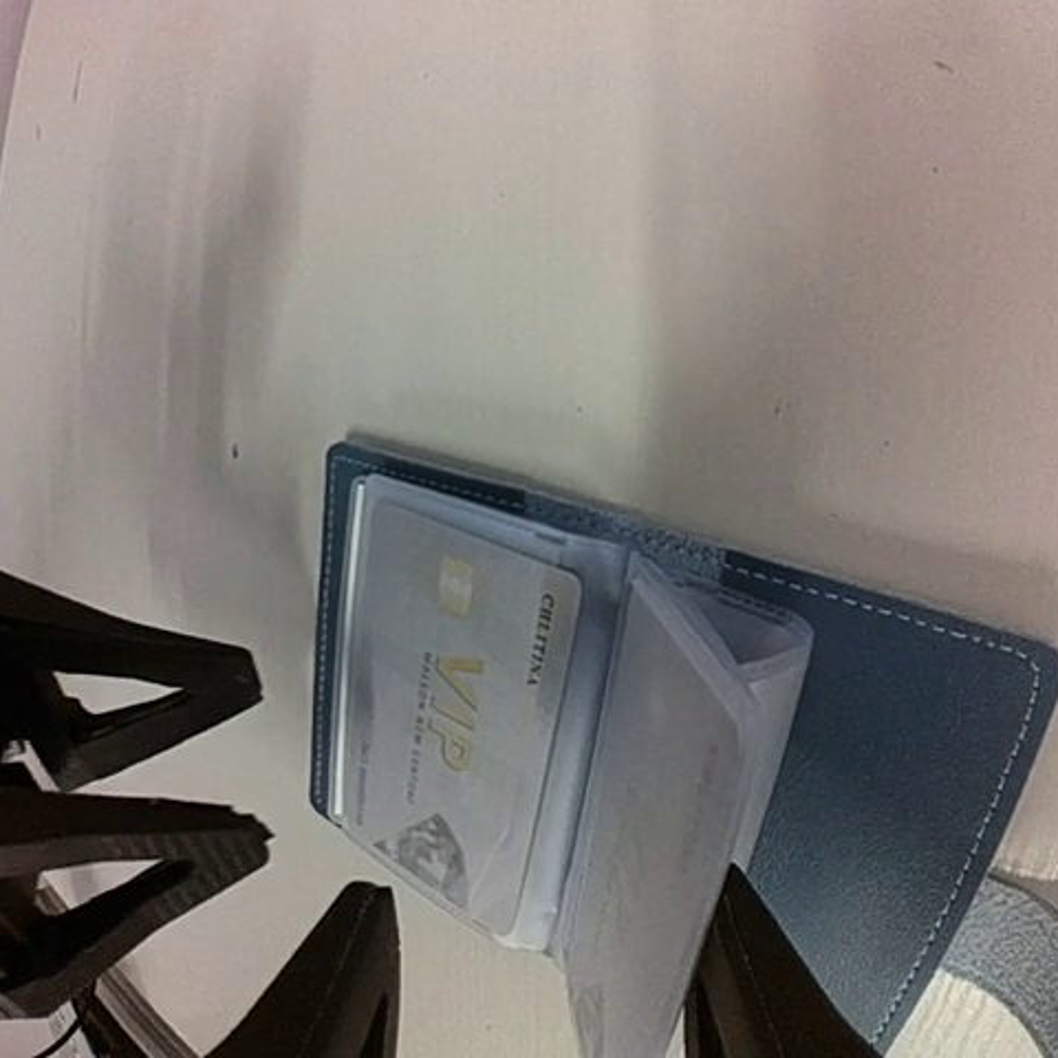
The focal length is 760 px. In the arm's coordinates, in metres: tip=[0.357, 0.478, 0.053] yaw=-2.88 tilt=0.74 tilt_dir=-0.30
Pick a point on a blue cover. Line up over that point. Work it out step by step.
Blue cover: pixel (926, 704)
Where the gripper would land: (615, 846)
Offset right in the picture ≈ 0.042 m
Offset up in the picture ≈ 0.024 m
Picture right, in the arm's axes = (cos(yaw), sin(yaw)) = (cos(-2.88), sin(-2.88)) = (-0.966, -0.259)
Picture up, in the arm's axes = (-sin(yaw), cos(yaw)) = (0.259, -0.966)
Move = offset right * picture right + offset up * picture up = 0.042 * (-0.966, -0.259) + 0.024 * (0.259, -0.966) = (-0.034, -0.034) m
New position = tip + move = (0.357, 0.478) + (-0.034, -0.034) = (0.323, 0.444) m
Length of the move = sqrt((-0.034)^2 + (-0.034)^2) = 0.048 m
Lined up before the move (within 0.02 m)? 0.048 >= 0.02, so no
